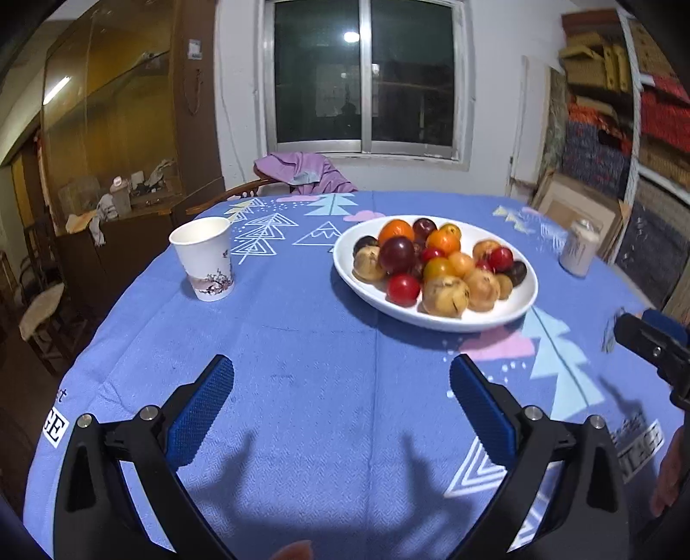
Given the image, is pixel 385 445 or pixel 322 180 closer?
pixel 385 445

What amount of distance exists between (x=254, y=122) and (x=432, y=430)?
1478 mm

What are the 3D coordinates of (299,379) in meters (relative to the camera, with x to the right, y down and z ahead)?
(-0.034, 0.078, 0.207)

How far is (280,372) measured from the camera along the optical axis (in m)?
0.212

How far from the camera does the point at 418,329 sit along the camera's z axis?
0.251 metres

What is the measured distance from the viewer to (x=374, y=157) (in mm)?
1328

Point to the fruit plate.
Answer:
(436, 317)

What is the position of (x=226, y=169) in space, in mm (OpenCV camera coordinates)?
(-641, -646, 1291)

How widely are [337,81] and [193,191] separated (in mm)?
966

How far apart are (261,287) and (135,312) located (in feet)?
0.569

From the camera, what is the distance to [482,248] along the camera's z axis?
1.016 feet

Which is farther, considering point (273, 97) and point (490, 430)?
point (273, 97)

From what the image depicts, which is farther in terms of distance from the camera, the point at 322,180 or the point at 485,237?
the point at 322,180

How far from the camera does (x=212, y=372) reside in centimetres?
8.9

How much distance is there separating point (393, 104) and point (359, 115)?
20.2cm

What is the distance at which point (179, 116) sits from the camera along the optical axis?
785mm

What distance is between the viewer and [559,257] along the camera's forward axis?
1.187 feet

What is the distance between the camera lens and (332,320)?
0.869 feet
